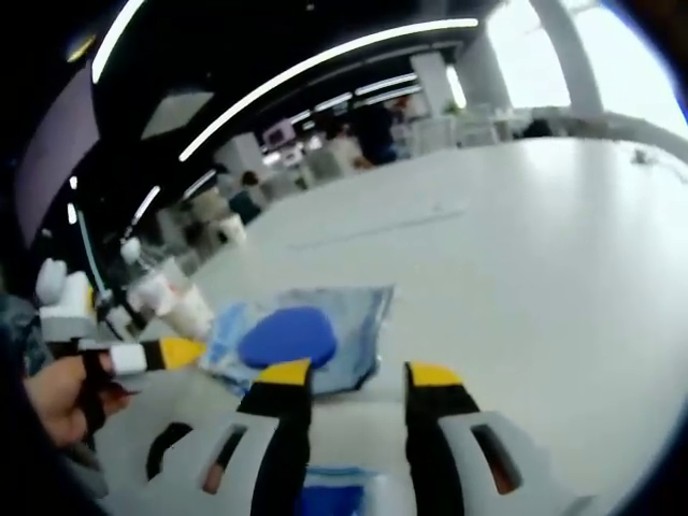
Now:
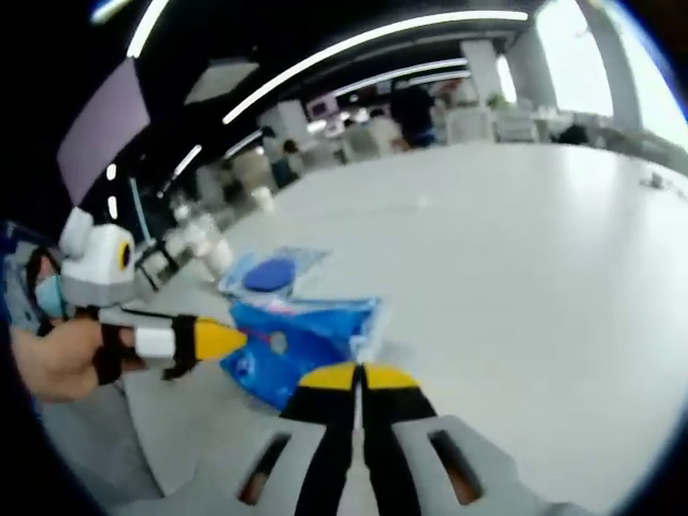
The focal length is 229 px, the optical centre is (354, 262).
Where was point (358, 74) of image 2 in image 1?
[311, 100]
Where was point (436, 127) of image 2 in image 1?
[396, 142]
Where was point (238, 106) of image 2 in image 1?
[194, 141]
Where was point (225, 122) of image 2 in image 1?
[181, 159]
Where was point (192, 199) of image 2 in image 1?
[155, 244]
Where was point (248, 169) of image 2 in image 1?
[208, 207]
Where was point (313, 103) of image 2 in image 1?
[269, 132]
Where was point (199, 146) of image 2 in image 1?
[157, 187]
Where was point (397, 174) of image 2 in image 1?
[397, 183]
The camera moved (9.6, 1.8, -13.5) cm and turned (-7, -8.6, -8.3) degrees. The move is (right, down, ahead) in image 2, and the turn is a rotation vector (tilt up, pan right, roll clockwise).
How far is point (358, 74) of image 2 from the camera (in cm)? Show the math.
In image 1: (311, 100)
Lens distortion: too large to triangulate
Depth ≈ 354.8 cm
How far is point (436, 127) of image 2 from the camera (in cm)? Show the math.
In image 1: (396, 142)
Lens distortion: too large to triangulate
Depth ≈ 217.1 cm
